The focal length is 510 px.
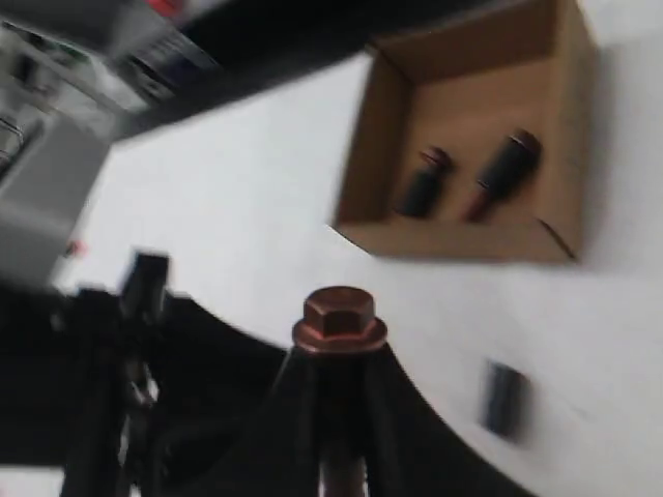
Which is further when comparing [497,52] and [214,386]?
[497,52]

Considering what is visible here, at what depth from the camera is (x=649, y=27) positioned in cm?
32.4

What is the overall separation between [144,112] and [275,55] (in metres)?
0.311

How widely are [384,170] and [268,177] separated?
0.537 feet

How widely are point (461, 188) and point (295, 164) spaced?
19.4cm

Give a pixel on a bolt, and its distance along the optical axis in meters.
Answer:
(339, 319), 0.099 meters

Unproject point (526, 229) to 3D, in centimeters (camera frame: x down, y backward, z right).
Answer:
(0.1, -26.9, 10.0)

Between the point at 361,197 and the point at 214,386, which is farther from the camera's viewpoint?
the point at 361,197

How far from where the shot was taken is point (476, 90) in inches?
15.60

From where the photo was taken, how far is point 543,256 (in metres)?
0.286

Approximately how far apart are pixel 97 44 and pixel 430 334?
130.1 cm

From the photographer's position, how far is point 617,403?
0.243 m

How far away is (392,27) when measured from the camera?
50.9cm

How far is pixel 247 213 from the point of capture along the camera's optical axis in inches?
20.51

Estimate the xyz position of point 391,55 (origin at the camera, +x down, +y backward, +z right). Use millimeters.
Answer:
(-139, -416, 45)

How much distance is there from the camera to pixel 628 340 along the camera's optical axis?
0.250m

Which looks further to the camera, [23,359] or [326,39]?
[326,39]

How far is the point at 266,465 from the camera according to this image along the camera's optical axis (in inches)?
2.82
